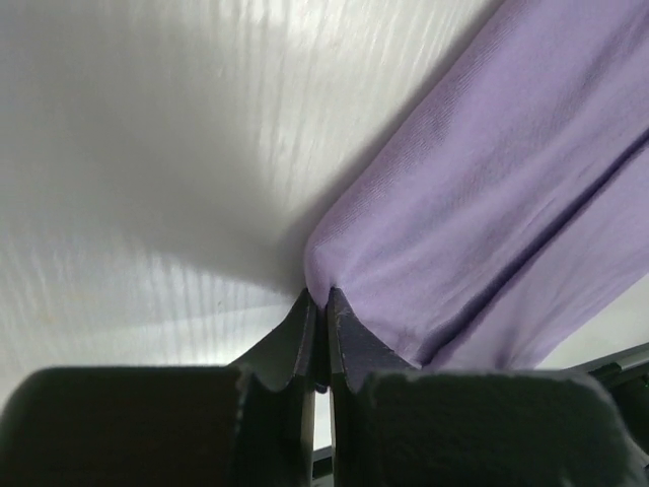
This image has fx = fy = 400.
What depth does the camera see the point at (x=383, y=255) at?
Its depth is about 14.5 centimeters.
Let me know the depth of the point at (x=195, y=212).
About 10.9 centimeters from the camera.
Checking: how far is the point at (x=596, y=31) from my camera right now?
Depth: 12.1 centimeters.
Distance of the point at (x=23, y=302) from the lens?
Close to 10.6 centimeters.
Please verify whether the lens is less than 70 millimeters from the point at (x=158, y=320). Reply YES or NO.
NO
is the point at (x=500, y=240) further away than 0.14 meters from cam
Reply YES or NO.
YES
